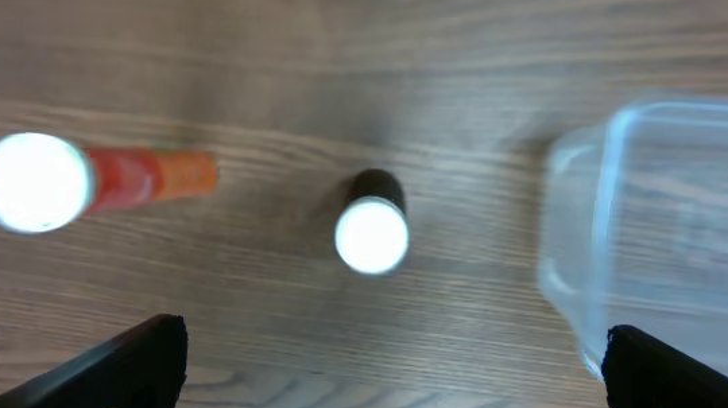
Query: What's the straight-line gap from fingertip to the white cap at pixel <34, 171>?
Result: It measures 140 mm.
